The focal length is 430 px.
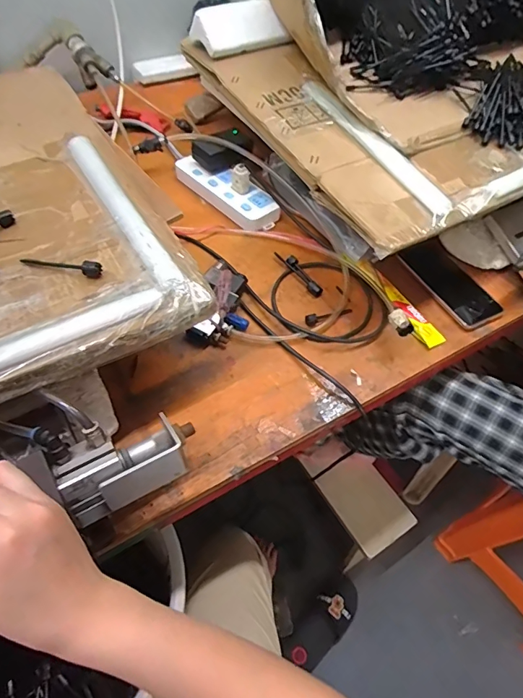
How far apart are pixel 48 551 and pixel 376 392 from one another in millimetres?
398

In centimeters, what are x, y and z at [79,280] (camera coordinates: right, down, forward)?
(-18.4, -6.9, 43.8)

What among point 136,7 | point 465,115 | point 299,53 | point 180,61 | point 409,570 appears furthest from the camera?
point 409,570

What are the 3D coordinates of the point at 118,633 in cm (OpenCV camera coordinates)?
(-8.7, 17.3, 26.3)

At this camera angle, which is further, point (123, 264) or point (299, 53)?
point (299, 53)

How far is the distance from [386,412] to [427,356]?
15.5cm

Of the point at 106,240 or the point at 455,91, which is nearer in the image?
the point at 106,240

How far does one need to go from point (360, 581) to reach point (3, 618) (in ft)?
3.34

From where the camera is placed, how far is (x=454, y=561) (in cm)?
107.8

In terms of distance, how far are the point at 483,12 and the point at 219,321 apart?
0.67 meters

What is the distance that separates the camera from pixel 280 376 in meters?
0.54

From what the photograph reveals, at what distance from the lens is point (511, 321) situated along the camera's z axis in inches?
24.77

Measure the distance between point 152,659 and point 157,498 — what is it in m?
0.19

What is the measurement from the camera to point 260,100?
2.192 ft

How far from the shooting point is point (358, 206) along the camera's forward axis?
0.56m

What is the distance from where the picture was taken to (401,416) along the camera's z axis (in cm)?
67.0

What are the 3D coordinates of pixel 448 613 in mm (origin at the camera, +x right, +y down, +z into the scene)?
(448, 633, 1038)

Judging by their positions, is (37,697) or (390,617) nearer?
(37,697)

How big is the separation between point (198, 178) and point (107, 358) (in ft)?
1.46

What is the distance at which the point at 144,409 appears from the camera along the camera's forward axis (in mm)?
508

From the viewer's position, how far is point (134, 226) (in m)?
0.47

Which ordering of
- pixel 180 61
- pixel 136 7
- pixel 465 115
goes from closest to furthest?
pixel 465 115, pixel 136 7, pixel 180 61

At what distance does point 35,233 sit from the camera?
47.6 centimetres
